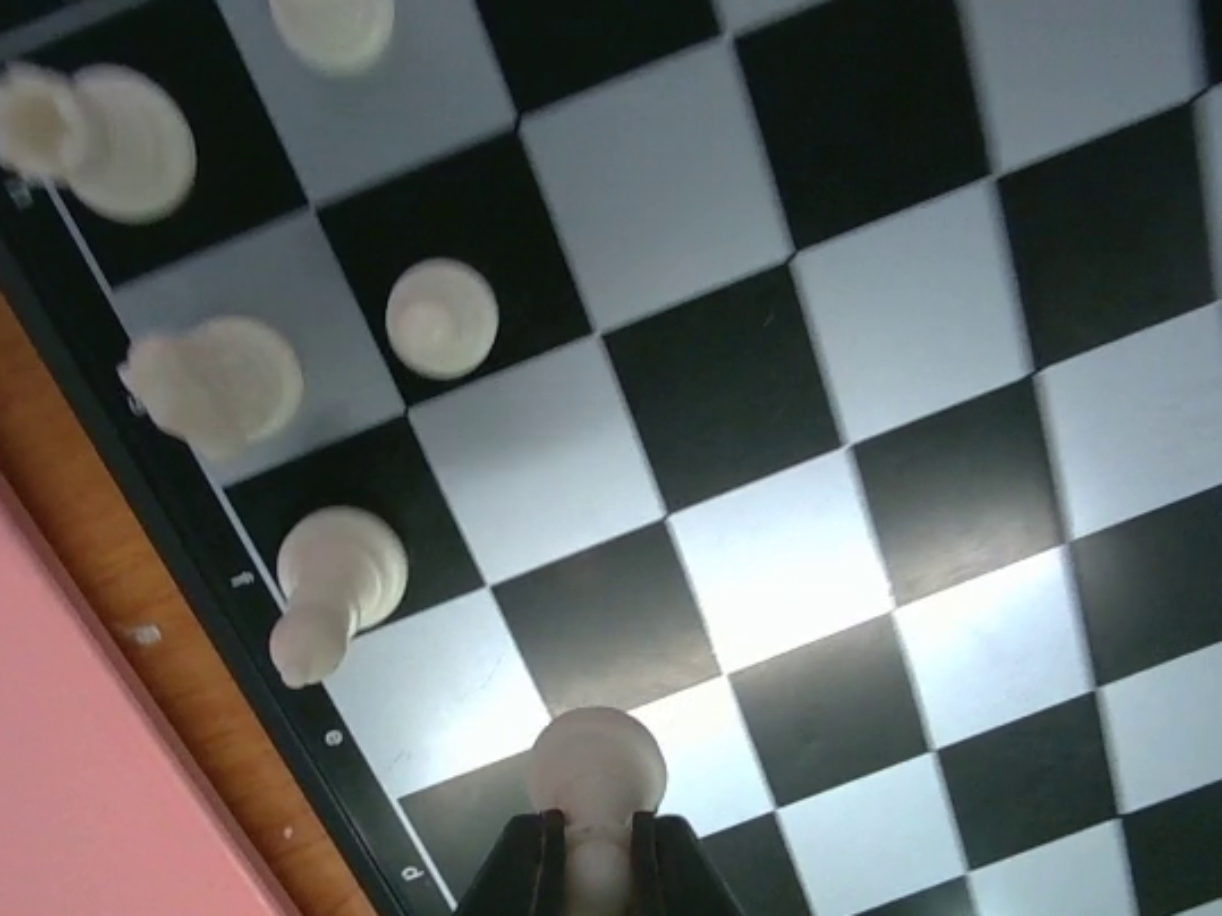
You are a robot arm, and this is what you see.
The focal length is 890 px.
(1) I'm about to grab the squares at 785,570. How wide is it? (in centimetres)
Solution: 3.1 centimetres
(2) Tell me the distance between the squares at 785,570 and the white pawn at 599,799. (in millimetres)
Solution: 69 millimetres
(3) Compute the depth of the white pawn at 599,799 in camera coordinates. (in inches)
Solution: 3.7 inches
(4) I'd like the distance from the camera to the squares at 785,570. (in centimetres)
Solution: 15.0 centimetres
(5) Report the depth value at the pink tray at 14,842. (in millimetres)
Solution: 170 millimetres
